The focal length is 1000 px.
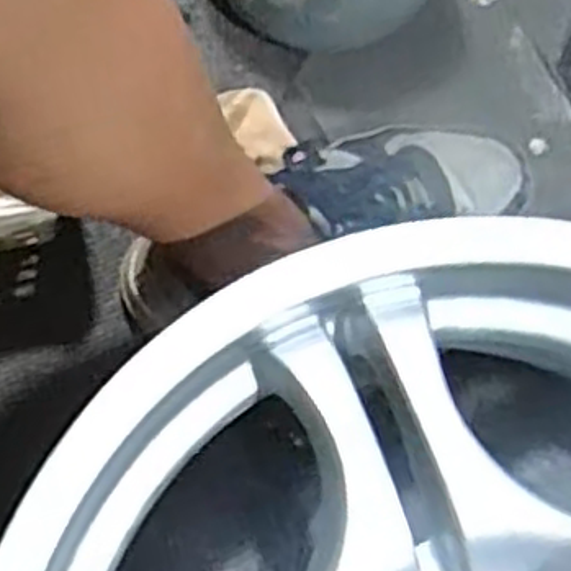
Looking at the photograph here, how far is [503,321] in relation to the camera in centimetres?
49.3

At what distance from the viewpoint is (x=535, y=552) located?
44.6cm

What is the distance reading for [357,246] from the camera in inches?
17.62

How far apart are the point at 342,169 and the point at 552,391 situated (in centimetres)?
18.9

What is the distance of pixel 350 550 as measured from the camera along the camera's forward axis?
0.44 meters

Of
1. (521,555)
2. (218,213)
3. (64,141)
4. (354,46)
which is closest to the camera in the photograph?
(64,141)

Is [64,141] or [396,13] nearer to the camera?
[64,141]

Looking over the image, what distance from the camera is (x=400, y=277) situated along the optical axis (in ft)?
1.52

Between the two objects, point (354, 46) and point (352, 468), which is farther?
point (354, 46)

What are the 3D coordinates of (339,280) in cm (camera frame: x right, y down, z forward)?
(2.4, -0.2, 45.0)

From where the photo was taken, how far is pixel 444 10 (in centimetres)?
73.1

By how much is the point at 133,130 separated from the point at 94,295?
0.30 metres

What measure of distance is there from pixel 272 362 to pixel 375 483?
7.1cm

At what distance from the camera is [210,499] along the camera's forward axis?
62.7 centimetres

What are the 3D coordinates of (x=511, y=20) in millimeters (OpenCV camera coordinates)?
(160, -189, 726)

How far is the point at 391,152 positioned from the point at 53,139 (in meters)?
0.34

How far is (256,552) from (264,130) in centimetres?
27.7

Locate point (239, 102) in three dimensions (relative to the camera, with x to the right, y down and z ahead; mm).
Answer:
(-31, -123, 666)

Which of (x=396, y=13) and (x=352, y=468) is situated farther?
(x=396, y=13)

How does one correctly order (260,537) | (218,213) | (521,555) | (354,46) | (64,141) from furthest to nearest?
1. (354,46)
2. (260,537)
3. (218,213)
4. (521,555)
5. (64,141)

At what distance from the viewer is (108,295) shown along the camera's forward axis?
648 millimetres

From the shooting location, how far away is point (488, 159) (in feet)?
2.11

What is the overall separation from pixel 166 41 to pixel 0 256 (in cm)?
34.1
